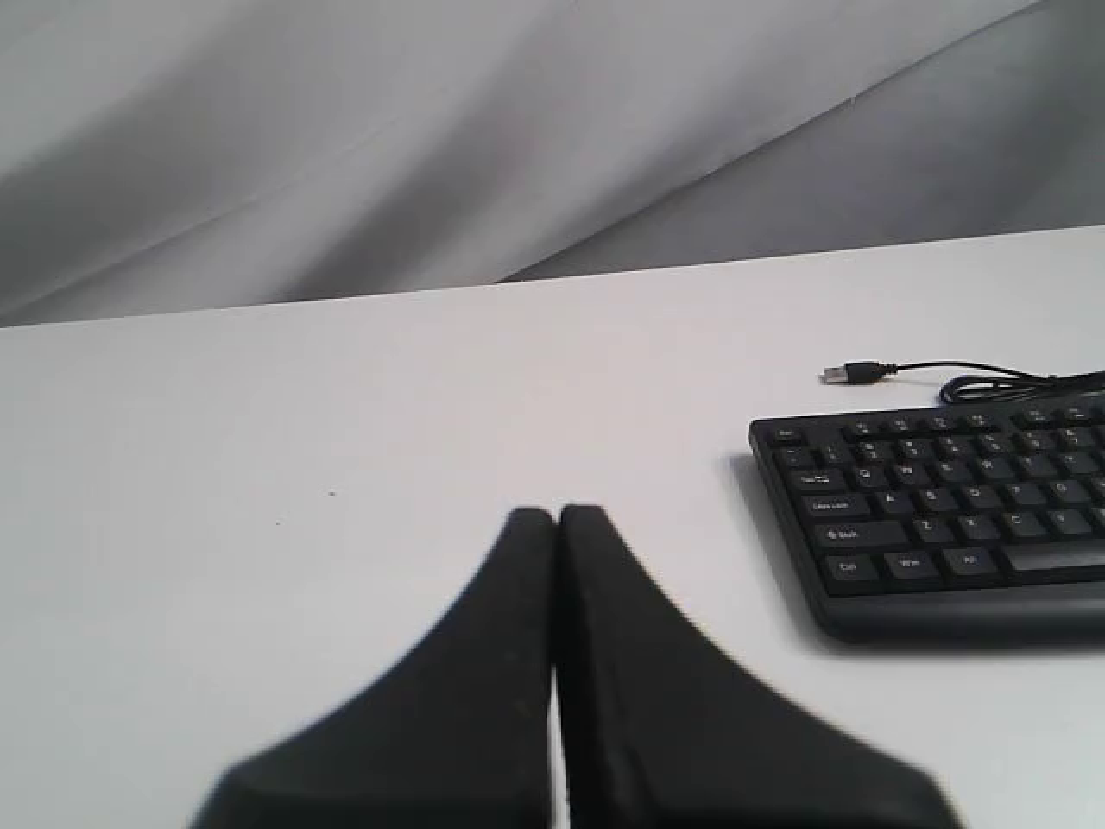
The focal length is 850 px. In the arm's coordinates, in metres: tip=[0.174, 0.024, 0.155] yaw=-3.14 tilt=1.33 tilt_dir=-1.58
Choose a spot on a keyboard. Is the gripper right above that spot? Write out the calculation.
Keyboard: pixel (945, 525)
Going straight down, the gripper lands: below the image
Error right in the image ~ 0.179 m
Error up in the image ~ 0.194 m
Image right, in the arm's axes = (cos(yaw), sin(yaw)) = (cos(-3.14), sin(-3.14)) = (-1.000, -0.002)
Image up, in the arm's axes = (-sin(yaw), cos(yaw)) = (0.002, -1.000)
Move = error right * image right + error up * image up = 0.179 * (-1.000, -0.002) + 0.194 * (0.002, -1.000) = (-0.179, -0.194) m
New position = tip + move = (0.174, 0.024) + (-0.179, -0.194) = (-0.005, -0.170) m
Distance to move = sqrt((-0.179)**2 + (-0.194)**2) = 0.264 m
Lined up (within 0.02 m)? 0.264 >= 0.02, so no
